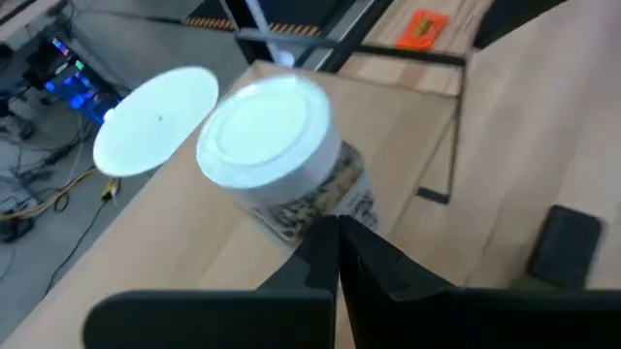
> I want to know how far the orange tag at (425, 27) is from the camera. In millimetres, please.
477 mm from the camera.
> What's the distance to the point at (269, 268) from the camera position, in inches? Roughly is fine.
Roughly 7 in.
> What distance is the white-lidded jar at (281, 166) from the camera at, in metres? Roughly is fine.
It's roughly 0.09 m from the lens.
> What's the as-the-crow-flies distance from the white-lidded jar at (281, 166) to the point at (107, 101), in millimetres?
Looks like 2401 mm.
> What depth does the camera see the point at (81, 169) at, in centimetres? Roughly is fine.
I'd say 205 cm.
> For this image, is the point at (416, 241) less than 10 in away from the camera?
no
